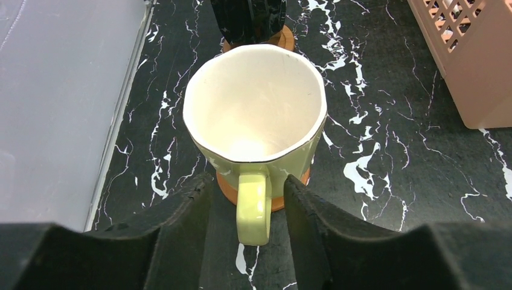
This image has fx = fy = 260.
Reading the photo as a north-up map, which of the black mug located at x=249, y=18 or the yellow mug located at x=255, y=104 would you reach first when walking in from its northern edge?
The black mug.

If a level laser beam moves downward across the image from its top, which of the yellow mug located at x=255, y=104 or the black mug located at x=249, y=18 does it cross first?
The black mug.

